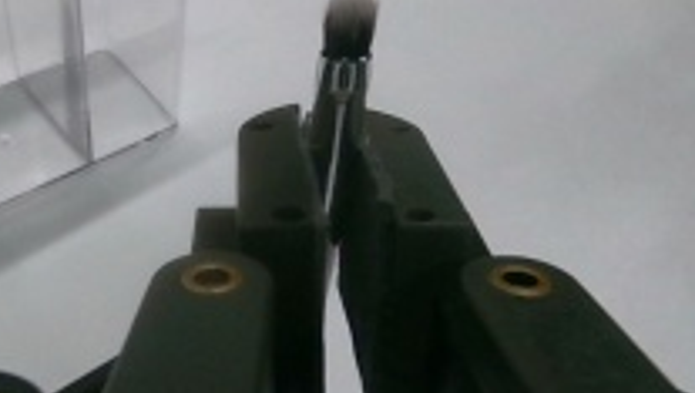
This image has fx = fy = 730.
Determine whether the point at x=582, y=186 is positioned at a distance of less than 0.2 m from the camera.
No
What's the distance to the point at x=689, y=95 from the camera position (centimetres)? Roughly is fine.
About 38 cm
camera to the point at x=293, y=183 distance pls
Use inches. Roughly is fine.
About 4 in
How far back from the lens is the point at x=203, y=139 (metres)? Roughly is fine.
About 0.29 m
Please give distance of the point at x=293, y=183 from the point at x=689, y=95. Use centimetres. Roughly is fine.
About 34 cm
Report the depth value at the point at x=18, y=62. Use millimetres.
About 213 mm
